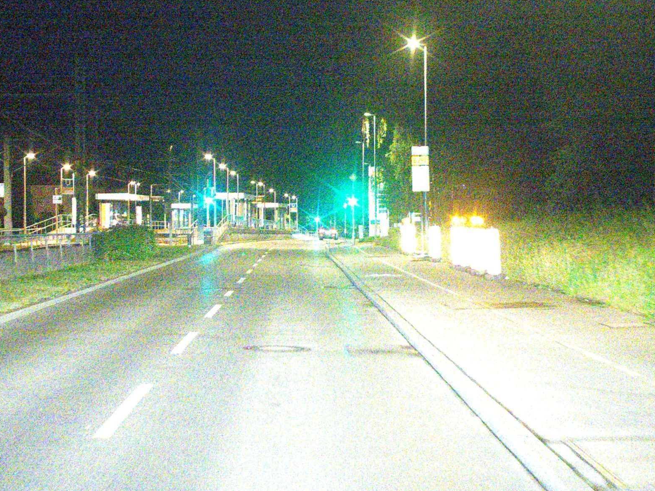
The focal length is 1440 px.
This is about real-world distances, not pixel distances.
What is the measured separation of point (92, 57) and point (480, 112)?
30352mm

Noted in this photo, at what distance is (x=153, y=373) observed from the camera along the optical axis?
45.6 ft

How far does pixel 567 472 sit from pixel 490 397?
11.1 ft

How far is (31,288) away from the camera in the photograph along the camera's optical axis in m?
26.7

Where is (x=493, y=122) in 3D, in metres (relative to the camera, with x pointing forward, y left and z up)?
(75.95, -8.74, 6.45)

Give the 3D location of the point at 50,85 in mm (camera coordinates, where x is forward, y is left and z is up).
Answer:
(42989, 8302, 4771)

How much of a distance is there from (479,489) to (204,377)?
583 centimetres

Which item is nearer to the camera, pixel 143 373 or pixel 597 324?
pixel 143 373

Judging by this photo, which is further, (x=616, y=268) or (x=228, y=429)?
(x=616, y=268)

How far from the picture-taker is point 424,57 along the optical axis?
67.6 metres

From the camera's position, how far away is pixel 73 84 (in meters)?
42.9

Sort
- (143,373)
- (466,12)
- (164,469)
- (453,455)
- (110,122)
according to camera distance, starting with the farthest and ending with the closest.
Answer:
(466,12) > (110,122) > (143,373) > (453,455) > (164,469)

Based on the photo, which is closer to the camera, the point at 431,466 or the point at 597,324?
the point at 431,466

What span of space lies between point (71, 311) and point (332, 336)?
18.8 feet

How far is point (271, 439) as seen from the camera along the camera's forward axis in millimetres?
9882

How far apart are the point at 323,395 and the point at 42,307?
35.4 feet

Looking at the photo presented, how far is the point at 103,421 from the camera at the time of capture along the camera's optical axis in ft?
34.9

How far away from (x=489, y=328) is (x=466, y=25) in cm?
5328

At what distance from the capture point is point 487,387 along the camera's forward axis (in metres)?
12.5

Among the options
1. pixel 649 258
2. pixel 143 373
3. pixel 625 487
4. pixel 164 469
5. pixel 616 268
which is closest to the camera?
pixel 625 487

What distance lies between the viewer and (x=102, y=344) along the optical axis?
667 inches

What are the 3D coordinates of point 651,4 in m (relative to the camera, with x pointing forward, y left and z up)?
(46.63, -10.44, 7.74)

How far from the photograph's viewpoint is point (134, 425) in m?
10.6
